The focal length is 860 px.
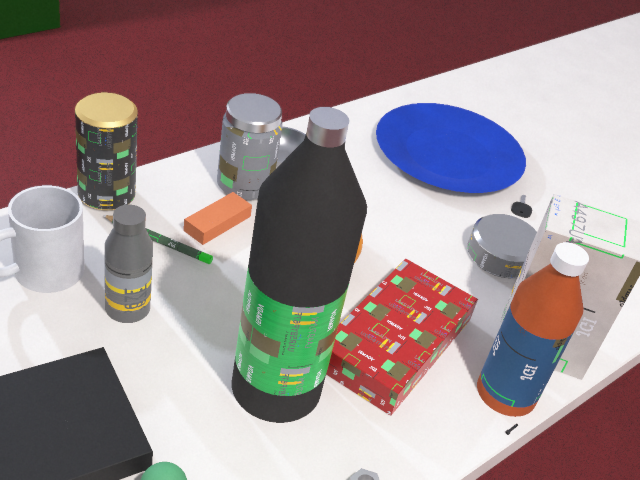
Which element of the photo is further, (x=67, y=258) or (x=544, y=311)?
(x=67, y=258)

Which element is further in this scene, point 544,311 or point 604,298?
point 604,298

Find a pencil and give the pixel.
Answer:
(176, 245)

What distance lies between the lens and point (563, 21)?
3.044 meters

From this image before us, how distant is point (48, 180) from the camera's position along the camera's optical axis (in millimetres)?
1942

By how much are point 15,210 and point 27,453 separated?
0.264m

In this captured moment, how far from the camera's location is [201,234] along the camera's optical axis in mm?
962

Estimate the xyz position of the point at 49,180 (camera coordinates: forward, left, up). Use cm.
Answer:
(194.3, 61.3, 13.5)

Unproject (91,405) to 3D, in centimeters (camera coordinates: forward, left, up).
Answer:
(75.2, 20.0, -14.5)

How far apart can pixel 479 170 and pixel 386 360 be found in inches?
16.54

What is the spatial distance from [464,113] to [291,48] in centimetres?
141.8

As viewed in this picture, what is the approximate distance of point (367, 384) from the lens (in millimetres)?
825

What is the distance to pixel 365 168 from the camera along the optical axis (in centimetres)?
113.3

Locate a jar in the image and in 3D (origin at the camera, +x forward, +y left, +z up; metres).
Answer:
(248, 144), at (0.982, 0.082, 0.109)

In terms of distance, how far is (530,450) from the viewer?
158.4 cm

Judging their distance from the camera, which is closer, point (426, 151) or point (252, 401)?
point (252, 401)

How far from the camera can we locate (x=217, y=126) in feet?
7.251

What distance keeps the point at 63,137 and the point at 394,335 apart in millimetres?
1436

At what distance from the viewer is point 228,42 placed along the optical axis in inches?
100.31
